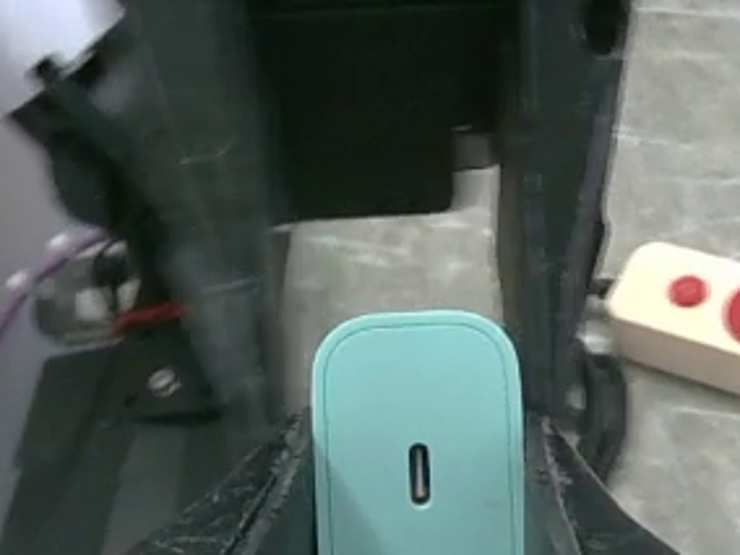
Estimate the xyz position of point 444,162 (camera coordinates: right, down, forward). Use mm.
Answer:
(15, -22, 197)

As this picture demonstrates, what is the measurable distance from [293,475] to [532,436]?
0.032 m

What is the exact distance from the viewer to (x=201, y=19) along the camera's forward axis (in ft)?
0.492

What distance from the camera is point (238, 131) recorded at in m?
0.155

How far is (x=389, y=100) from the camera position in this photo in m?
0.185

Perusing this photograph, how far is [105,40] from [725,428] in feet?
0.996

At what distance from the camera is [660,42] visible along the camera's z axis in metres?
0.571

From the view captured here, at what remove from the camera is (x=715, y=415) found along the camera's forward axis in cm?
41.1

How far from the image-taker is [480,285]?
19.54 inches

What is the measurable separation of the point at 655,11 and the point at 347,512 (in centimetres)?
52.3

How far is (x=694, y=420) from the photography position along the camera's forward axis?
0.412 m

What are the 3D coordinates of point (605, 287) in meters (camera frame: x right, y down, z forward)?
(0.108, 0.005, 0.463)

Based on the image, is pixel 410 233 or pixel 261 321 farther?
pixel 410 233

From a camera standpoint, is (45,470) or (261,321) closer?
(261,321)

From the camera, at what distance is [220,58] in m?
0.152

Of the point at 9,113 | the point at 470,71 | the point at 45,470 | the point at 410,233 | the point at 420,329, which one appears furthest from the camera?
the point at 410,233

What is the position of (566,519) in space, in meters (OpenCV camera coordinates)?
(0.020, 0.025, 0.103)

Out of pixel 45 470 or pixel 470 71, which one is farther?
pixel 45 470

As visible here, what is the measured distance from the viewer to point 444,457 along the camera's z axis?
5.19 inches

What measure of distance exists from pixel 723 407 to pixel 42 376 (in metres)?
0.337

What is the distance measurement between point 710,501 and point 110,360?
30.1 cm

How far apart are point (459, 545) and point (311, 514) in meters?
0.021

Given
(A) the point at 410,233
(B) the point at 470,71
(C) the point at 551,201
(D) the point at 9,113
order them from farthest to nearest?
(A) the point at 410,233, (D) the point at 9,113, (B) the point at 470,71, (C) the point at 551,201
